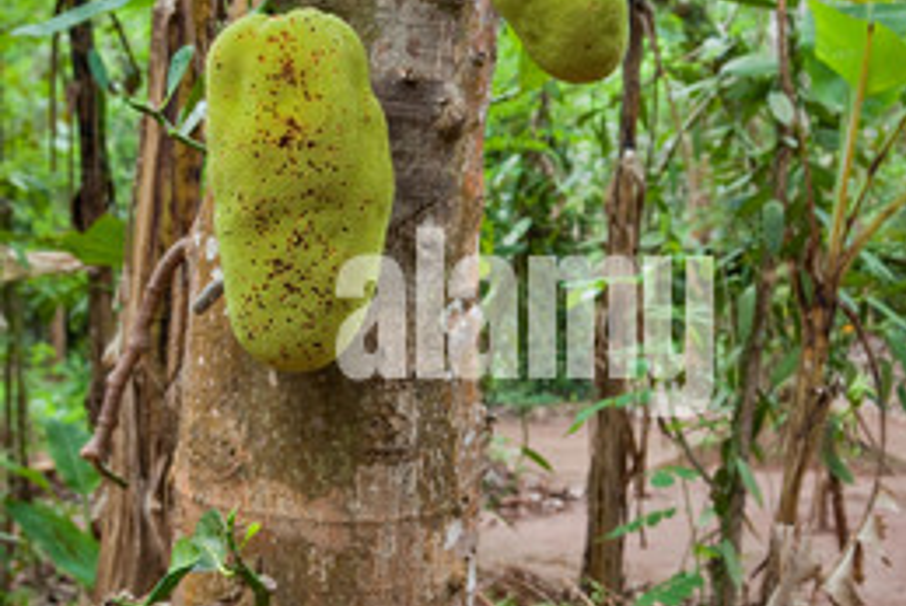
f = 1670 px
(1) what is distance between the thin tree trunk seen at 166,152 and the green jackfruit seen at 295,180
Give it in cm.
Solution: Around 125 cm.
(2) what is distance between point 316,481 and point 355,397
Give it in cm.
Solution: Around 10 cm.
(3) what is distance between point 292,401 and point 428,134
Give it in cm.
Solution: Around 33 cm.
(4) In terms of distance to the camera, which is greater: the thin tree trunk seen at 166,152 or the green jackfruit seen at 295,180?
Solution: The thin tree trunk.
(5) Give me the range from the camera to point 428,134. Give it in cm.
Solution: Around 187 cm.
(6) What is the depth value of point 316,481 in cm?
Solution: Around 185 cm.
